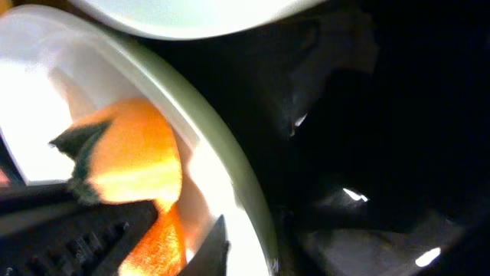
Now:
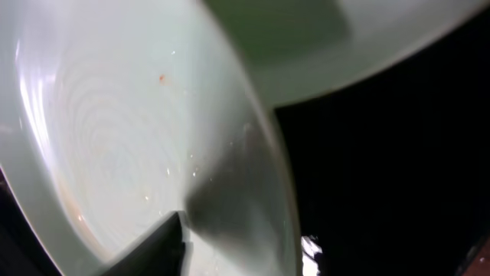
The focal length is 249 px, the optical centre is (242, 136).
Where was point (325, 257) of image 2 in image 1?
on the gripper
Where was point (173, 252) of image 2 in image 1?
on the gripper
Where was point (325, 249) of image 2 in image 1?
on the gripper
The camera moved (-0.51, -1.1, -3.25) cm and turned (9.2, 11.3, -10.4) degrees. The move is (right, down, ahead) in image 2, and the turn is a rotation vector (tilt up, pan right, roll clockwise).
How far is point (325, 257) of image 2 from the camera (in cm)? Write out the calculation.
Same point in image 1: it moves with the camera, so can't triangulate
Depth ≈ 7.2 cm
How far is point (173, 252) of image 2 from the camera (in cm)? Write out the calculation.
Same point in image 1: it moves with the camera, so can't triangulate
Depth ≈ 7.0 cm
